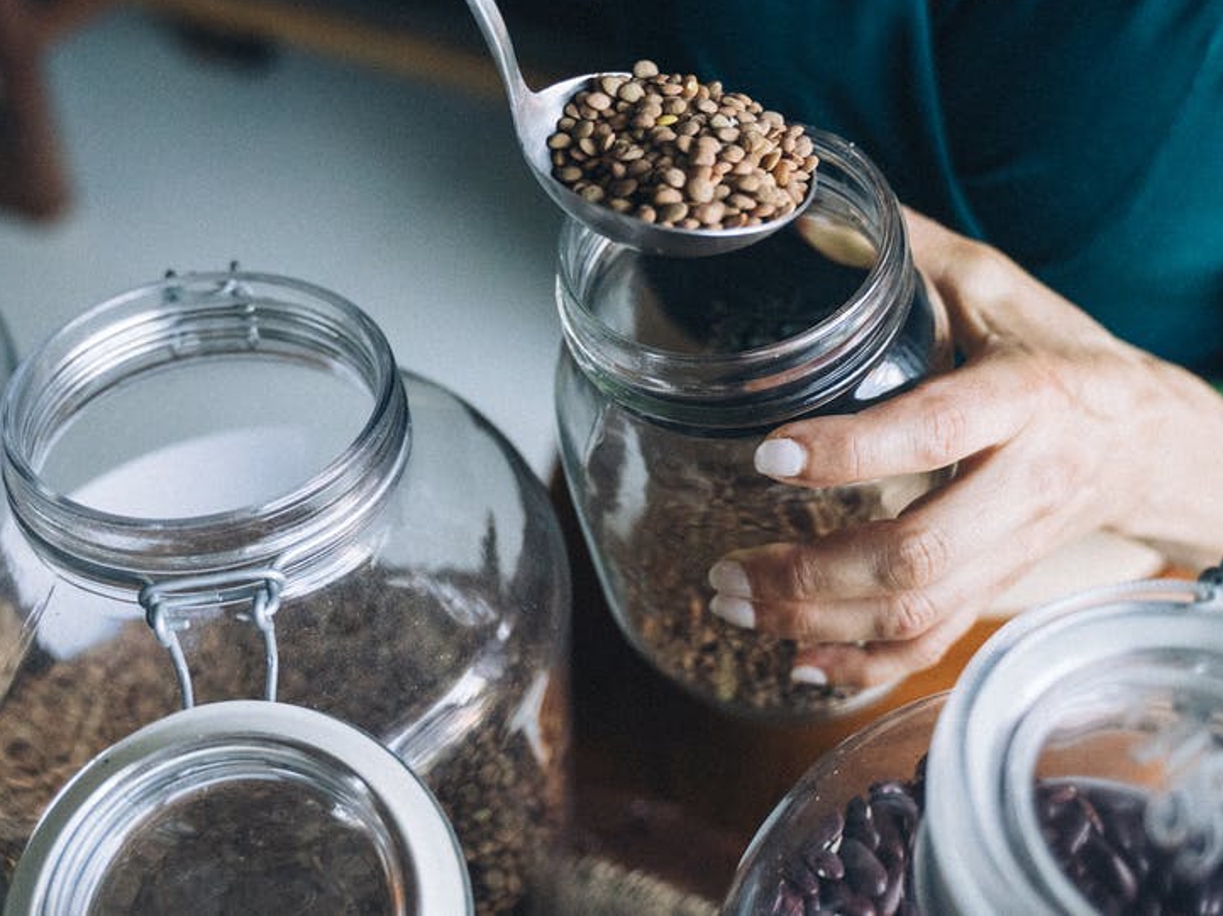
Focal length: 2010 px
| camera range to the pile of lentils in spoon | 51.9 centimeters |
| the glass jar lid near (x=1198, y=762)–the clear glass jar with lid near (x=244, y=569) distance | 20.3 centimeters |
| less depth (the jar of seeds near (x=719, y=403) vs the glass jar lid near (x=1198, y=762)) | the glass jar lid |
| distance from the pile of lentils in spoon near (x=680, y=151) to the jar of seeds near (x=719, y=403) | 7.0 centimeters |
